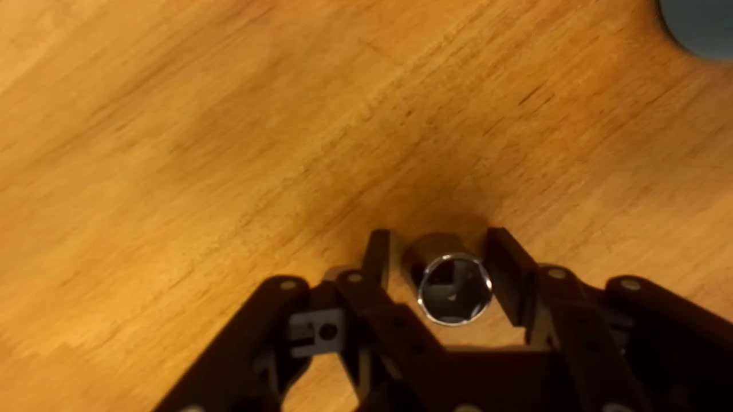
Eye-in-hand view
Q: Which one is closer up, the table near 228,171 or the surface at 256,295?
A: It looks like the surface at 256,295 is nearer.
Q: which is deeper the surface at 278,281 or the silver block near 449,282
A: The silver block near 449,282 is the more distant one.
Q: How far back from the lens is the surface at 145,40? [m] No need to be exact.
A: The surface at 145,40 sits about 0.14 meters away.
Q: What's the depth of the surface at 172,312 in this frame? [m] No need to be exact.
A: Looks like 0.16 meters.
Q: Estimate, in the real 3D scene, the distance from the surface at 278,281 to the silver block near 449,282. [m] No need to be exact.
A: I get 0.06 meters.
Q: What's the depth to the surface at 512,177? [m] No need to be exact.
A: Depth: 0.16 meters.
